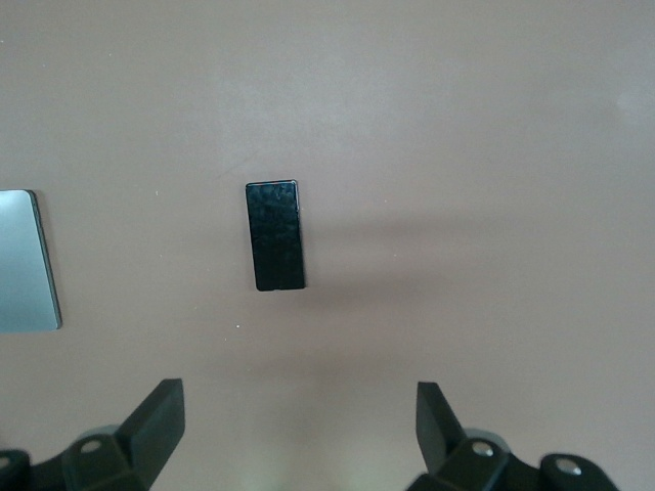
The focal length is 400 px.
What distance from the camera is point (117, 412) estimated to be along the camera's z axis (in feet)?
2.080

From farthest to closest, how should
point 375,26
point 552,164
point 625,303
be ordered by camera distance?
1. point 625,303
2. point 552,164
3. point 375,26

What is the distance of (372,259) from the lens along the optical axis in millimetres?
579

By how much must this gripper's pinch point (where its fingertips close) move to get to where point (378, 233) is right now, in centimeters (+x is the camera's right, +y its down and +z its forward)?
(8.0, -7.9, 40.7)

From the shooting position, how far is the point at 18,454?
125 mm

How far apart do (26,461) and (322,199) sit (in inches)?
18.55

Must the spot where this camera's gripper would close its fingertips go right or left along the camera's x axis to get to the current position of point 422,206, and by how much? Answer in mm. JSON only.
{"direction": "right", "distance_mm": 141}

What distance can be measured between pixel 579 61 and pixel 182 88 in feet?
1.742

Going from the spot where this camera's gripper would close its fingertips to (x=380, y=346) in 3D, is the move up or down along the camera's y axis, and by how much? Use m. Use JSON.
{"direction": "down", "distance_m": 0.093}

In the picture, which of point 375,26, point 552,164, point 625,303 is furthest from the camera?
point 625,303

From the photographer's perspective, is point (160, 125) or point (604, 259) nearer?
point (160, 125)

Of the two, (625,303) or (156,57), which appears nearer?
(156,57)

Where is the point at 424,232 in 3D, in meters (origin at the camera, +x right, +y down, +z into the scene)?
(0.135, -0.021, 0.570)

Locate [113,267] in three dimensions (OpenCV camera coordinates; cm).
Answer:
(-32.1, 3.0, 58.3)

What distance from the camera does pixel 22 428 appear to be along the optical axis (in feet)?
2.098

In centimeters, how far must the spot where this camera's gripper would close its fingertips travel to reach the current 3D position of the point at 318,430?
53.2

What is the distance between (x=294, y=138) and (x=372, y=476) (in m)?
0.558

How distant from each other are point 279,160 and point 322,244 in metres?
0.134

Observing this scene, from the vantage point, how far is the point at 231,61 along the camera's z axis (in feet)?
1.714

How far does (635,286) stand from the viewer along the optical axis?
0.587 m

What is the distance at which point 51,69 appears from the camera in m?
0.524

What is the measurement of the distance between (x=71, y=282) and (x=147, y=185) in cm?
19.4

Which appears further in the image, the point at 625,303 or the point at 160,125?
the point at 625,303

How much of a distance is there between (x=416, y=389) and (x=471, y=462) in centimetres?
56.1

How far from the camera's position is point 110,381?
622mm

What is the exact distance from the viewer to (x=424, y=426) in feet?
0.448

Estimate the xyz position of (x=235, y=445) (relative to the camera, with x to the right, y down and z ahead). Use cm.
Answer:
(-15.5, 32.6, 64.7)
